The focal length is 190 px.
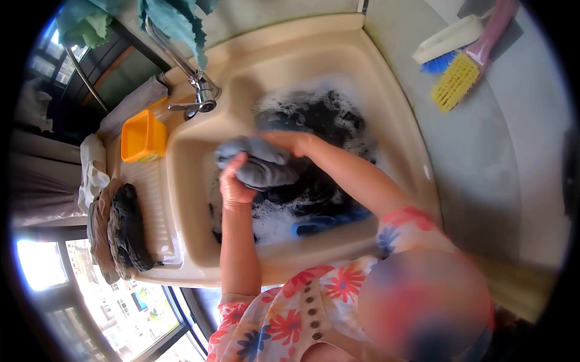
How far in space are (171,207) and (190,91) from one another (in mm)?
337

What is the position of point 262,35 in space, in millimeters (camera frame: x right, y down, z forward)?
(-84, -376, 395)

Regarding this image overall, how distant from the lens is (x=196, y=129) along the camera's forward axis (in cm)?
40.0

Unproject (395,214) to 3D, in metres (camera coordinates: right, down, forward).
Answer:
(0.149, 0.058, 0.239)

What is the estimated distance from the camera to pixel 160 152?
1.349ft

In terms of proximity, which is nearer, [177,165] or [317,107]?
[177,165]

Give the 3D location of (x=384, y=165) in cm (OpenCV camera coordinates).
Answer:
(23.3, -2.3, 43.6)

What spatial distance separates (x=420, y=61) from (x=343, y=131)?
30.7 cm

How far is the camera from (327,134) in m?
0.50

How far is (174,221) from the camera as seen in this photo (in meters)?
0.39

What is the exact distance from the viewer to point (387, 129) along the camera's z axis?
0.40 m

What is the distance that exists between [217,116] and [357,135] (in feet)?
1.21

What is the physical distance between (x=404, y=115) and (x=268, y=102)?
1.223ft

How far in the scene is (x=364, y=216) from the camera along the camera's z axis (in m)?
0.46

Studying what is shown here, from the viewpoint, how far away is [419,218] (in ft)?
0.68

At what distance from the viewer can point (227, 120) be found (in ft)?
1.33

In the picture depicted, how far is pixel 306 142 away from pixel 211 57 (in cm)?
36.0

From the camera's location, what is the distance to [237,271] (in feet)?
1.00

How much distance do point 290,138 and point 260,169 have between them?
0.08m
